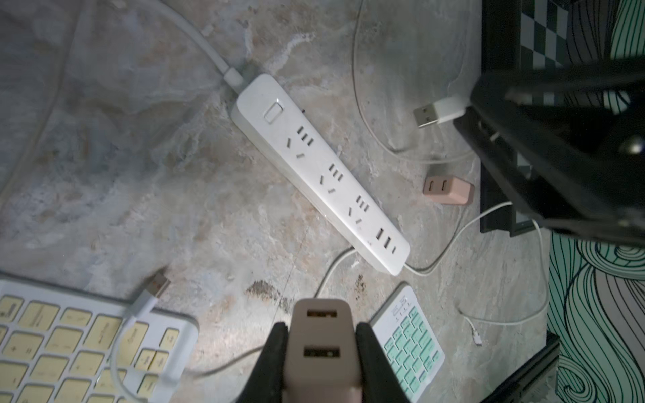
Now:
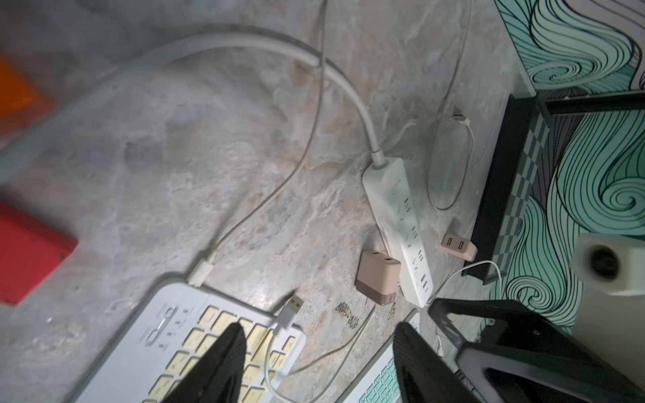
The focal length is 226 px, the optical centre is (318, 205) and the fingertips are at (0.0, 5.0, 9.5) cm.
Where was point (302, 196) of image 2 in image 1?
[130, 148]
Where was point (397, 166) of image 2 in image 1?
[264, 83]
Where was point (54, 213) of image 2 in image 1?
out of view
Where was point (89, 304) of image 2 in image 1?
out of view
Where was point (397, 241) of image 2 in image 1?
[307, 186]
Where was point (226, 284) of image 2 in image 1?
[35, 268]
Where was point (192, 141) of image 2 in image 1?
out of view
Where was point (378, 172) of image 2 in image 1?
[236, 99]
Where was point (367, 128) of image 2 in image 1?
[201, 46]
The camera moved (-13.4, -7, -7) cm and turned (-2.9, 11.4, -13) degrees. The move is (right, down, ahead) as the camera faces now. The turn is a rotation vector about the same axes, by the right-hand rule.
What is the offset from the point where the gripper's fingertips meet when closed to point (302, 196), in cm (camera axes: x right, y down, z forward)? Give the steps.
In image 1: (130, 148)
Lens distortion: small
With the camera's turn undone = (130, 148) rotated by (2.9, -11.4, 13) degrees = (58, 65)
Parallax in x = 58 - 302 = -244 px
Pixels from centre = 58 - 318 = -260 px
Depth = (focal length * move right - pixels from centre * move ahead) / parallax = (226 * (-13.4) - (-260) * (-7)) / (-244) = (-3028.4 - 1820) / (-244) = -4848.4 / (-244) = 19.9 cm
Right of the camera = (x - centre x) * depth / focal length = (302 - 318) * 19.9 / 226 = -1.4 cm
Down from the camera = (y - centre y) * depth / focal length = (196 - 205) * 19.9 / 226 = -0.8 cm
From the fingertips = (right, down, depth) - fingertips = (-1.4, -0.8, 19.9) - (0.0, 5.0, 9.5) = (-1.4, -5.8, 10.4) cm
Would the fingertips close on that exact spot? no
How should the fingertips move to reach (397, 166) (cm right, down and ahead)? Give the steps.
In image 1: (264, 83)
Lens distortion: small
With the camera's turn undone = (264, 83) rotated by (2.9, -11.4, 13) degrees = (245, 45)
Parallax in x = 245 - 397 = -152 px
Pixels from centre = 245 - 318 = -73 px
Depth = (focal length * move right - pixels from centre * move ahead) / parallax = (226 * (-13.4) - (-73) * (-7)) / (-152) = (-3028.4 - 511) / (-152) = -3539.4 / (-152) = 23.3 cm
Right of the camera ≈ 8.2 cm
Down from the camera ≈ -3.8 cm
From the fingertips = (right, down, depth) - fingertips = (8.2, -3.8, 23.3) - (0.0, 5.0, 9.5) = (8.2, -8.8, 13.8) cm
Would the fingertips close on that exact spot? no
